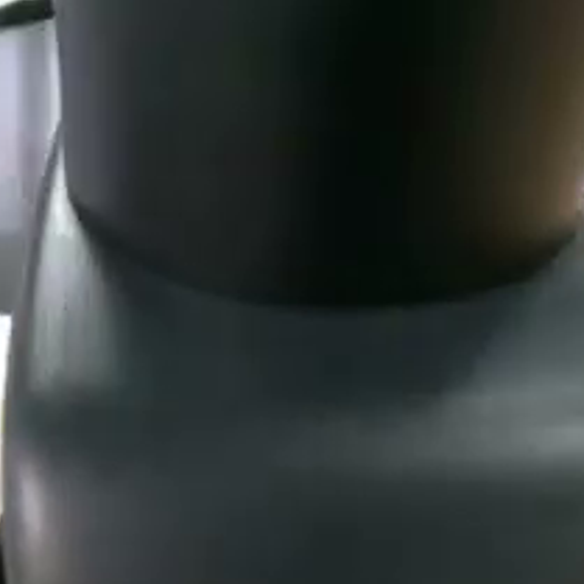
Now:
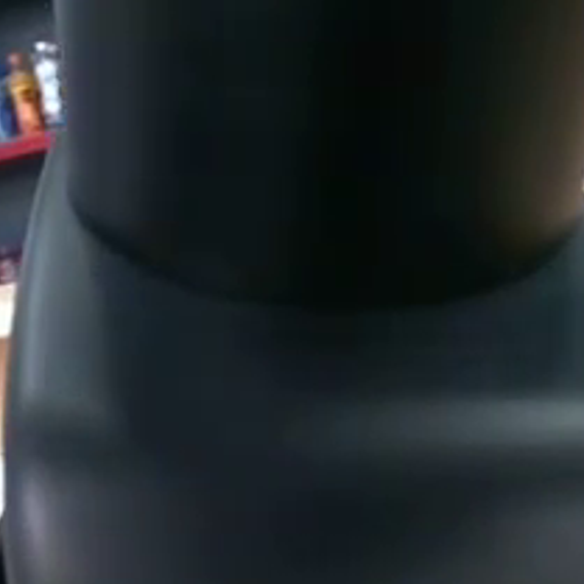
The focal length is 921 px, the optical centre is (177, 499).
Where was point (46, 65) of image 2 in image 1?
hidden
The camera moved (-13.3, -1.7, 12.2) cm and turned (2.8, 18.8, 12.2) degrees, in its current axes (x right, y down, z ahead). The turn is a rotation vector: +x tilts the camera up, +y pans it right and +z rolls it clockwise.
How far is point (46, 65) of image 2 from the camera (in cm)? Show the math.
Match in image 1: hidden, so can't triangulate
Depth ~ 219.9 cm
